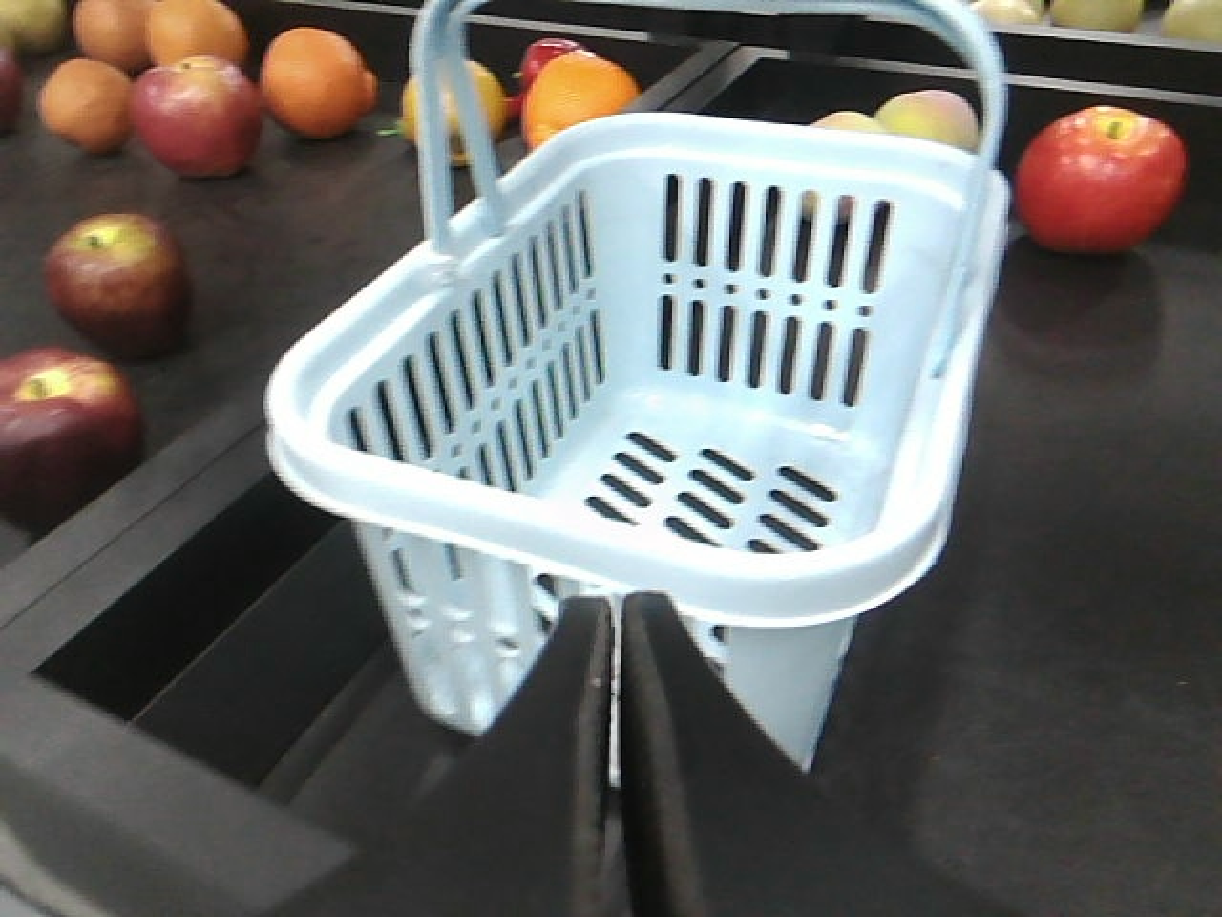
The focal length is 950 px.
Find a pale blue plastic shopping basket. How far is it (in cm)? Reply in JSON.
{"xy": [501, 325], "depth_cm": 40.6}
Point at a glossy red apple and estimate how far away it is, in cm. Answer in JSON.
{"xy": [1098, 176], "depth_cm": 58.9}
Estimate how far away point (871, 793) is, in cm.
33.7
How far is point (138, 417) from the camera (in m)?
0.435
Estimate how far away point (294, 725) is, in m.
0.366
